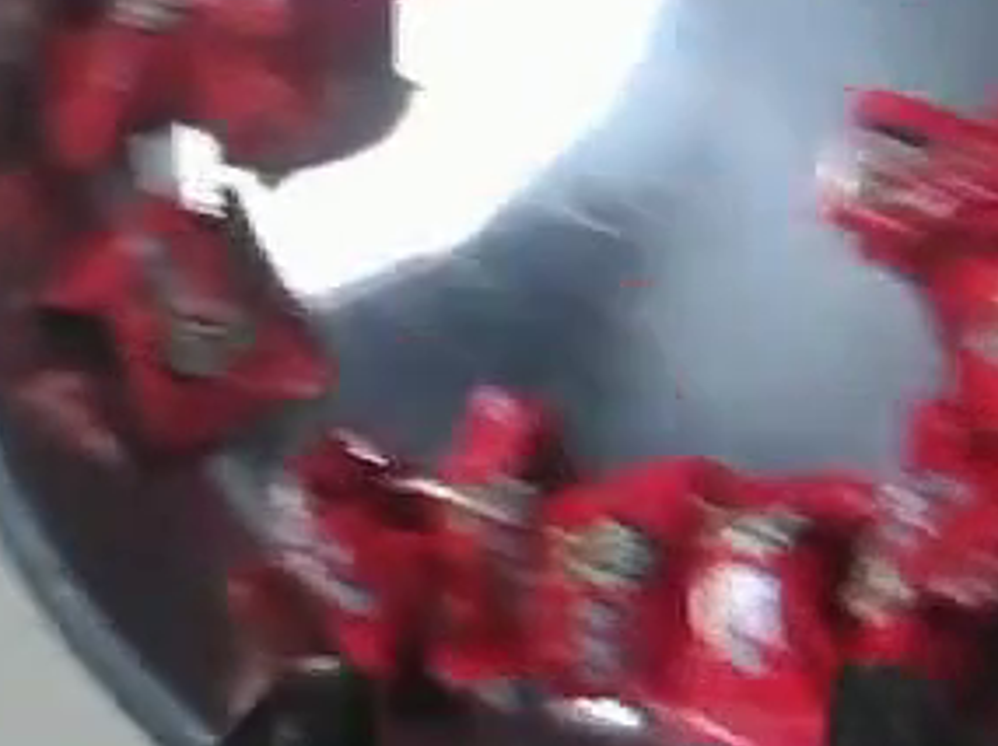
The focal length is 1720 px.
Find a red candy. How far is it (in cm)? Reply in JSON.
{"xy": [211, 348], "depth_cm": 28.7}
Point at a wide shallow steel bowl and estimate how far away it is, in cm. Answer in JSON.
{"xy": [586, 225], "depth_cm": 27.6}
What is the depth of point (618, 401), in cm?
27.4
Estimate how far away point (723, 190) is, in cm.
26.6
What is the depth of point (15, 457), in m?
0.282
